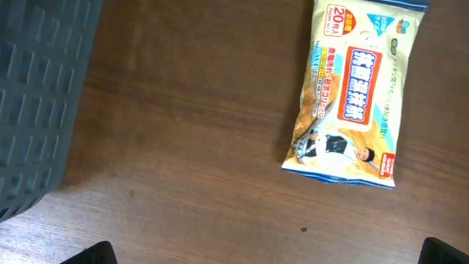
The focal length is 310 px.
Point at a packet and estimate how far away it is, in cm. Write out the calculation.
Location: (365, 23)
Edges: (304, 77), (401, 95)
Span in the image = sqrt((401 - 304)^2 + (95 - 77)^2) = 99 px
Real span ≈ 11.7 cm
Depth = focal length * real span / span in the image = 310 * 11.7 / 99 = 36.6 cm
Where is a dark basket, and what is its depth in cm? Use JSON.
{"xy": [32, 13], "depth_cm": 24.5}
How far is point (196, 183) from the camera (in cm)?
37.8
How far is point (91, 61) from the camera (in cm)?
37.3
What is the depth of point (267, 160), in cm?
38.1
